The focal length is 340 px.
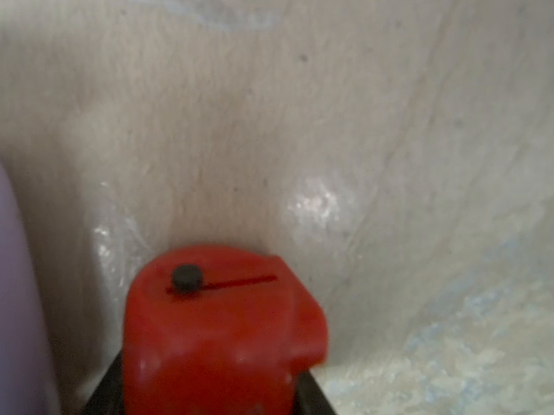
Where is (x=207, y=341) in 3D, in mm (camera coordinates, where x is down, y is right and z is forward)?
(23, -13, 63)

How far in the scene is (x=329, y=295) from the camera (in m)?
0.098

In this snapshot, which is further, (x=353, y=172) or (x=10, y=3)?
(x=353, y=172)

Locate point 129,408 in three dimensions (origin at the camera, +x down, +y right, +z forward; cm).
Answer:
(3.8, -3.0, 6.6)

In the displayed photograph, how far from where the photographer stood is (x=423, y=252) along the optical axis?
9.7 cm

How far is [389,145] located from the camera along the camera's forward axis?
8.4 cm

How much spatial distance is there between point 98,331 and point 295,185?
0.066m

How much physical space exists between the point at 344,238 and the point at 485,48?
0.160 ft

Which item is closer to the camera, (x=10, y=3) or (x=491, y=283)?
(x=10, y=3)

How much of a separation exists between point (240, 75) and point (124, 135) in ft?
0.094

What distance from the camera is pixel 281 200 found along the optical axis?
0.084 metres

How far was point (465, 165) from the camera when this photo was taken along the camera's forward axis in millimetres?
89

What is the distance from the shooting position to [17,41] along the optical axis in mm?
58

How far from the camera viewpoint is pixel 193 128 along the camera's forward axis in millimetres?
72

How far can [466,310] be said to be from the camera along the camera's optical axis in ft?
0.354
